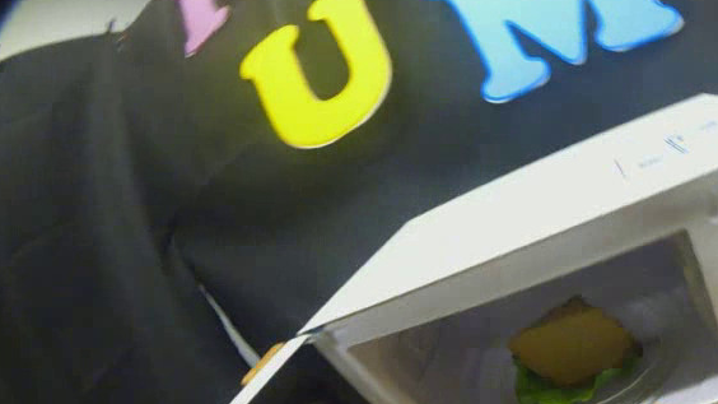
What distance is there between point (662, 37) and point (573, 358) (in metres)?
0.556

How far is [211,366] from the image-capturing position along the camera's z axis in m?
0.984

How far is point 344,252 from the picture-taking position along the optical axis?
85.4cm

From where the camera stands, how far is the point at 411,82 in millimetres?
698

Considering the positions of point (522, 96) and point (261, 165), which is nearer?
point (522, 96)

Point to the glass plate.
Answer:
(616, 396)

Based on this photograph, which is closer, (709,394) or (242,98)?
(709,394)

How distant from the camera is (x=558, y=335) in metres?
0.335

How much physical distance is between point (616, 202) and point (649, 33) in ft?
1.650

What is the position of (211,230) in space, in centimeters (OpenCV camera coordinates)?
(-38.1, 6.3, 100.9)

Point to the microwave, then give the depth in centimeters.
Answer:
[616, 209], 18.3 centimeters

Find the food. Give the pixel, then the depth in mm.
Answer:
[572,352], 328 mm

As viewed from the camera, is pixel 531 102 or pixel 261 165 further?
pixel 261 165

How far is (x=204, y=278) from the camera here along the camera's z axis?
3.520ft

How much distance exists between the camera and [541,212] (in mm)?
259

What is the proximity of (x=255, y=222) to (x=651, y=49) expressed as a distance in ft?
2.824

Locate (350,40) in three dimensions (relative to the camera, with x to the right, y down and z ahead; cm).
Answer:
(-4.5, -33.9, 73.8)

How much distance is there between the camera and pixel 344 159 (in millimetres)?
801

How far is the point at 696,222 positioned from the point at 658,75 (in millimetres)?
485

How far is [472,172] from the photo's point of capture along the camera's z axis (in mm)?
687
